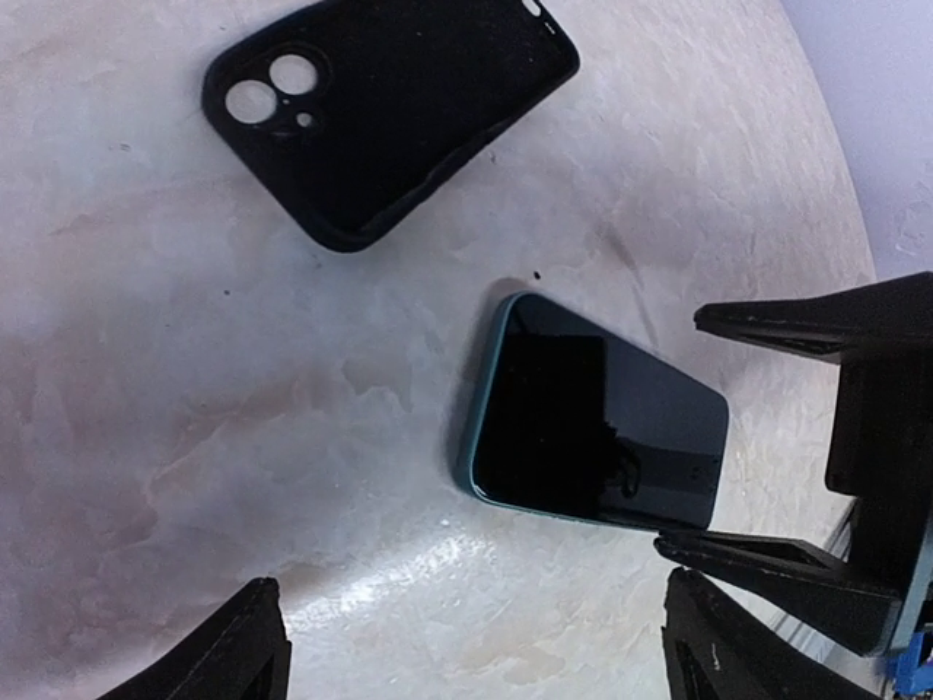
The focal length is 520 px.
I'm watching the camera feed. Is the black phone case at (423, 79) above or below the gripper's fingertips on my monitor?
Above
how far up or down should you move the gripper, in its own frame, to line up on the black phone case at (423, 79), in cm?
Up by 10.1 cm
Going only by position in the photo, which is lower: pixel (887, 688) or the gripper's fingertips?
Pixel (887, 688)
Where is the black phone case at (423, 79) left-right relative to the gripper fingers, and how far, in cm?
Left by 1.6 cm
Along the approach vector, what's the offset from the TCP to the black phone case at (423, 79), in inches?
5.0 in
